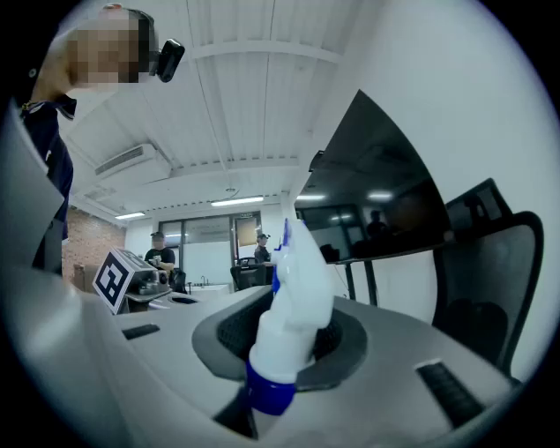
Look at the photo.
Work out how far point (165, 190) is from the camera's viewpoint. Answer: 275.6 cm
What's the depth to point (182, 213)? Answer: 356.3 cm
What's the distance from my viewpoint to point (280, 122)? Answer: 166.8 cm
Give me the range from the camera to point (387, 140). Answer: 33.1 cm
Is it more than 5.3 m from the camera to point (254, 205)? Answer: No
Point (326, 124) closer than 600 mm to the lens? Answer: No
